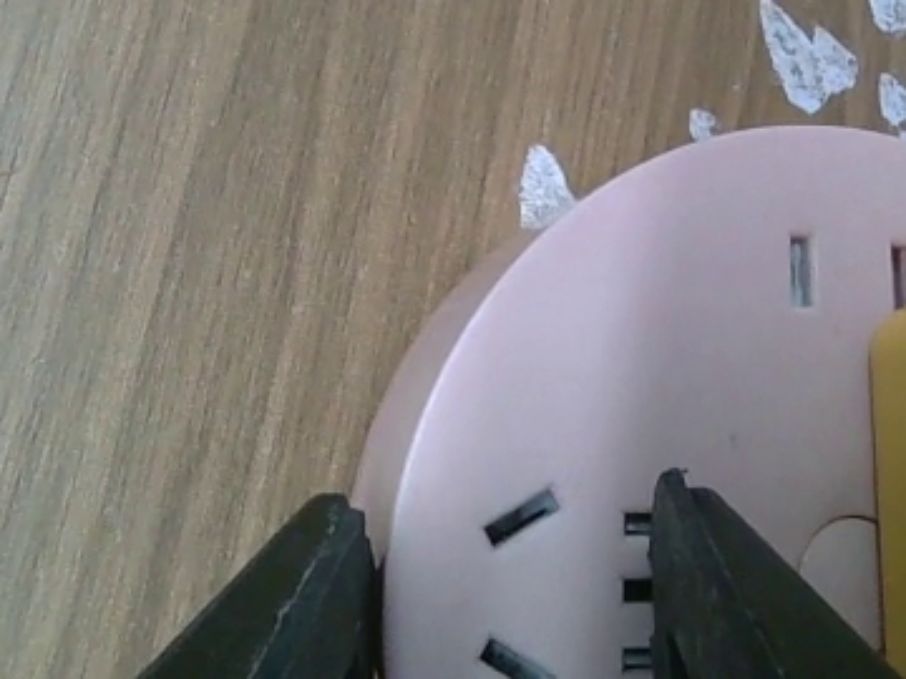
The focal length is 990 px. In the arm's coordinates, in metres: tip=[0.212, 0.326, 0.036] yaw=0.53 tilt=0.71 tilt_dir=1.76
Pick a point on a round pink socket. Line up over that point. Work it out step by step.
Round pink socket: at (688, 320)
Where the gripper would land: (514, 548)
Offset right in the image ≈ 0.016 m
Offset up in the image ≈ 0.022 m
Image right, in the arm's axes = (cos(yaw), sin(yaw)) = (cos(0.53), sin(0.53)) = (0.863, 0.506)
Image up, in the arm's axes = (-sin(yaw), cos(yaw)) = (-0.506, 0.863)
Move = offset right × image right + offset up × image up = 0.016 × (0.863, 0.506) + 0.022 × (-0.506, 0.863) = (0.003, 0.027) m
Goal = tip + move = (0.212, 0.326) + (0.003, 0.027) = (0.215, 0.353) m
Length of the move = √(0.003² + 0.027²) = 0.027 m
Lined up before moving (within 0.02 m)? 0.027 ≥ 0.02, so no
